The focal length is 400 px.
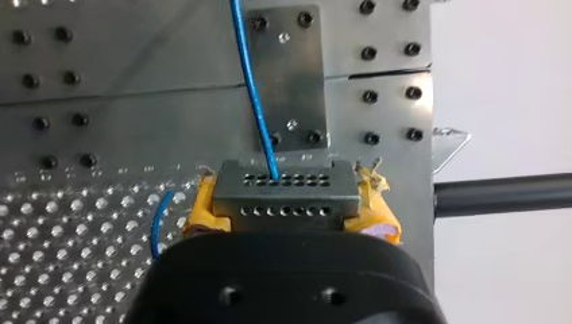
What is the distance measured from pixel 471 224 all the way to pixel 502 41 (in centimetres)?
15.4

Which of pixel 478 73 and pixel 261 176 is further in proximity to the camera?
pixel 478 73

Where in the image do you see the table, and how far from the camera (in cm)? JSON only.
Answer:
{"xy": [100, 122], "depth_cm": 30.3}

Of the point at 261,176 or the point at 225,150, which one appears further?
the point at 225,150

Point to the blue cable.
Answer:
(251,81)

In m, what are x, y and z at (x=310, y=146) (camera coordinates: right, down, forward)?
(0.020, -0.015, 0.300)

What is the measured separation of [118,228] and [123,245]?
1.4 centimetres

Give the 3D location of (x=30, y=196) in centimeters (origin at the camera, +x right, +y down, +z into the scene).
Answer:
(-19.9, 2.3, 31.7)

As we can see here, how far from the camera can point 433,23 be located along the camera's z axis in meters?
0.32

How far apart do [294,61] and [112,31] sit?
0.432 ft

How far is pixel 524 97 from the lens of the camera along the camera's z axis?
0.33 meters

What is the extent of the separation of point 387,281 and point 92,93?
28.4cm

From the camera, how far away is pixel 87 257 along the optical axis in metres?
0.33

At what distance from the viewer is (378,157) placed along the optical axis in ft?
1.00

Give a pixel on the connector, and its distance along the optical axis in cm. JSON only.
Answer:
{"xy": [288, 181], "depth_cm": 12.7}

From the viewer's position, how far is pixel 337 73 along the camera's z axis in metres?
0.29

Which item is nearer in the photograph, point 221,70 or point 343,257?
point 343,257

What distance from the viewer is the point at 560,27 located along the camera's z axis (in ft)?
1.04

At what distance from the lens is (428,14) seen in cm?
28.4

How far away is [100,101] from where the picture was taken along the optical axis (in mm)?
300
